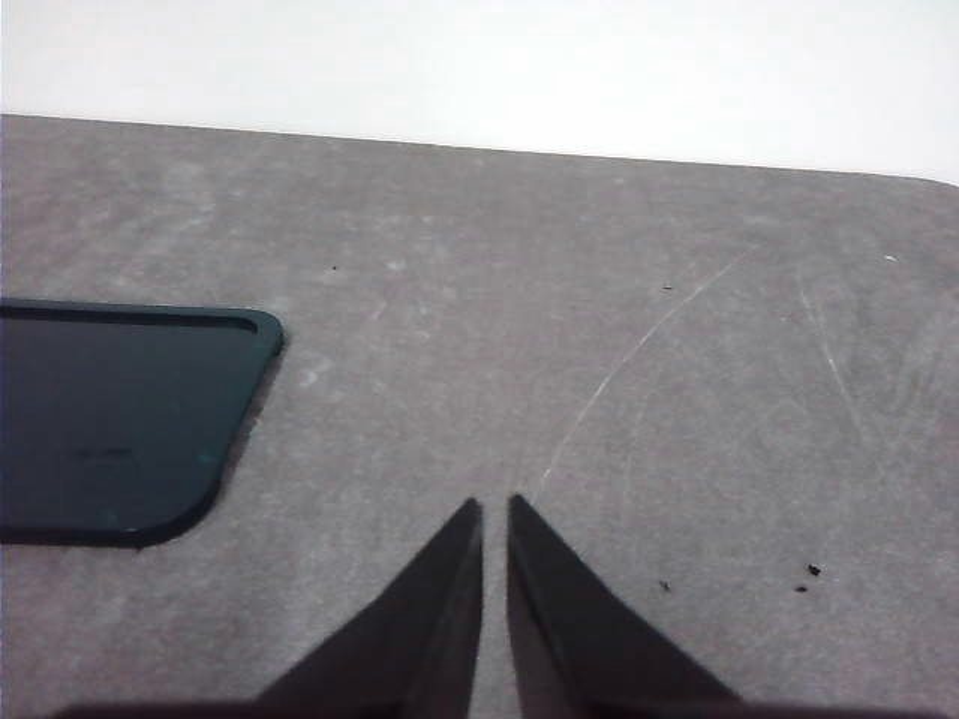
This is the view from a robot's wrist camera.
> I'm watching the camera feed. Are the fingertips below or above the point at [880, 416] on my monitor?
Below
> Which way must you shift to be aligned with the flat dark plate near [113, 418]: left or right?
Left
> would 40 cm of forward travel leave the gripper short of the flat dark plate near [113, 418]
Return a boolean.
False
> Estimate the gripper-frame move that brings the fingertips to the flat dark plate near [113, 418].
Left: 17.1 cm / down: 6.4 cm / forward: 17.1 cm
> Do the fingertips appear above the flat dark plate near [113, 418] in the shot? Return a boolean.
False
